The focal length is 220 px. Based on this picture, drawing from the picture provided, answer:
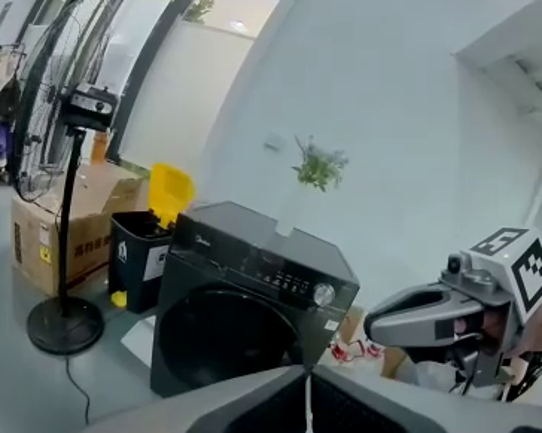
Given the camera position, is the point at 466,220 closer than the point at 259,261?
No

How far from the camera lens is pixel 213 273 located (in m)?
0.646

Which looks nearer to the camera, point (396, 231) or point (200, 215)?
point (200, 215)

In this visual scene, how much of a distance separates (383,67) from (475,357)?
1608mm

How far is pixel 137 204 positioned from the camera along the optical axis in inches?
62.41

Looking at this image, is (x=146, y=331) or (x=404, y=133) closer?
(x=146, y=331)

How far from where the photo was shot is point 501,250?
14.1 centimetres

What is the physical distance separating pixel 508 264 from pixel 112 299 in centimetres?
170.4

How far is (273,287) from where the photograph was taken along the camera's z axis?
622mm

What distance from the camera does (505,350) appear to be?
0.109 metres

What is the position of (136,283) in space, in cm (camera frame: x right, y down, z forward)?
(-77.7, 35.1, 117.5)

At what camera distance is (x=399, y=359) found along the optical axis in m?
1.330

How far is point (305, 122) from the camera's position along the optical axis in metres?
1.304

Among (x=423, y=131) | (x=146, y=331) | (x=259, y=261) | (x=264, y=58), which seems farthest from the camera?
(x=264, y=58)

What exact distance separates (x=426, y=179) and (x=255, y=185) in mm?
1055

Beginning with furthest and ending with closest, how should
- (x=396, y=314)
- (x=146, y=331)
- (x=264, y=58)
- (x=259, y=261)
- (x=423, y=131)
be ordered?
(x=264, y=58) → (x=423, y=131) → (x=146, y=331) → (x=259, y=261) → (x=396, y=314)

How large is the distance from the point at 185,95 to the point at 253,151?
76.7 centimetres

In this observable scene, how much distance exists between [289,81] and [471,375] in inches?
60.94

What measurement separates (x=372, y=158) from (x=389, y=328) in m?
1.282

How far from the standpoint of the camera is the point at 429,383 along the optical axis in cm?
96.5

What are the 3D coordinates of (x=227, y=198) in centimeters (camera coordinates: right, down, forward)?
(-27.0, -11.2, 141.0)

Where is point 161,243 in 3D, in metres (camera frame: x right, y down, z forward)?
(-0.600, 0.131, 1.194)

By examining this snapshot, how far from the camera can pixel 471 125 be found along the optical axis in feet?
3.734
